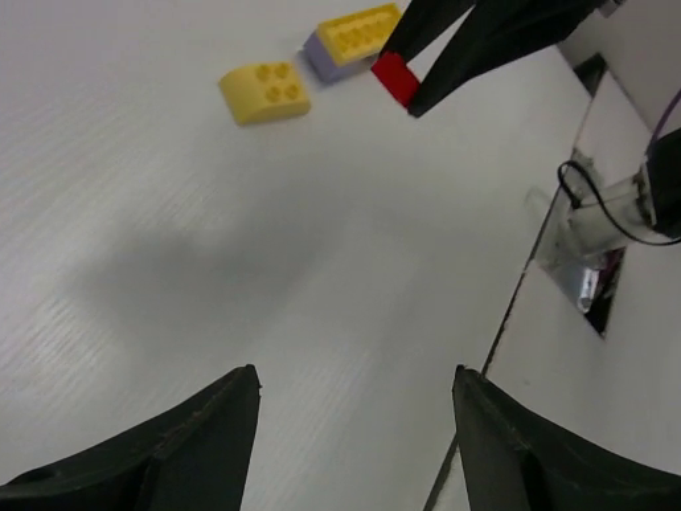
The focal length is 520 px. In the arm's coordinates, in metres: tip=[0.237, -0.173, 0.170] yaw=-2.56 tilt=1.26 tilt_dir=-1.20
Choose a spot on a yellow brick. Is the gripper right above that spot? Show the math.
Yellow brick: pixel (261, 90)
Where the gripper would land: (194, 432)
Error right in the image ≈ 0.015 m
Error up in the image ≈ 0.226 m
Image right, in the arm's axes = (cos(yaw), sin(yaw)) = (cos(-2.56), sin(-2.56)) = (-0.836, -0.549)
Image up, in the arm's axes = (-sin(yaw), cos(yaw)) = (0.549, -0.836)
Move = error right * image right + error up * image up = 0.015 * (-0.836, -0.549) + 0.226 * (0.549, -0.836) = (0.112, -0.197) m
Target = tip + move = (0.237, -0.173) + (0.112, -0.197) = (0.349, -0.370) m
Length of the move = sqrt(0.112^2 + (-0.197)^2) = 0.227 m
Lined up (within 0.02 m)? 0.227 >= 0.02, so no
